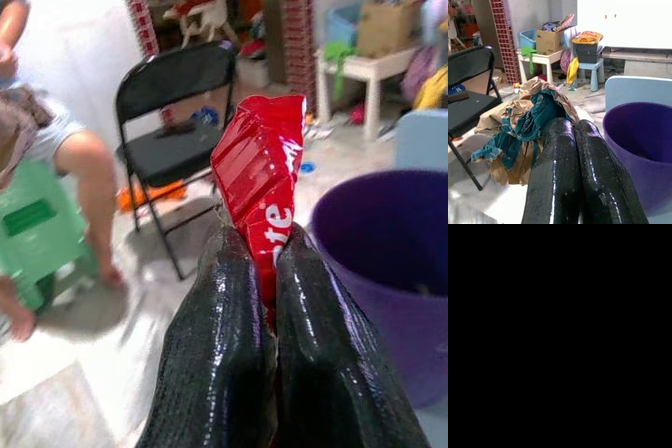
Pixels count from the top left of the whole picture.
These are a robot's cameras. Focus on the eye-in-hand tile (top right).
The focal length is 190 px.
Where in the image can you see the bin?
(654,140)

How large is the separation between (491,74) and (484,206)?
73.5 cm

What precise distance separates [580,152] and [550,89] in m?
0.068

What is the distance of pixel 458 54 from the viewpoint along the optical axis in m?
0.851

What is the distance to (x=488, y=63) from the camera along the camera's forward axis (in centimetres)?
107.2

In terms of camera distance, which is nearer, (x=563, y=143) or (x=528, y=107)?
(x=563, y=143)

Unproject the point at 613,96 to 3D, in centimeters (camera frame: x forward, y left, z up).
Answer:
(75.8, -21.1, 6.0)

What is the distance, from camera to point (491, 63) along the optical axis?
1.086 m

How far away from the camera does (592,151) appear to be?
0.213ft

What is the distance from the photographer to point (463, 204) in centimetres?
100.0

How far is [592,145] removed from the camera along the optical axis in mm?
68

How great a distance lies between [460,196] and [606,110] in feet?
3.014

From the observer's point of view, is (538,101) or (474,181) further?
(474,181)

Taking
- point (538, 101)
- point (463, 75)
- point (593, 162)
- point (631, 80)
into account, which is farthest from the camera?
point (463, 75)

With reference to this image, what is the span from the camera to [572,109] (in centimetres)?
12.5

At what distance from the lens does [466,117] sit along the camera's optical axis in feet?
3.325

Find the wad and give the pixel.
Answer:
(529, 121)

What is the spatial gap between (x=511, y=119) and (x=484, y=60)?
1.030 m

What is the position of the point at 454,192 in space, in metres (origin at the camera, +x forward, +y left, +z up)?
(1.067, 0.601, -0.458)
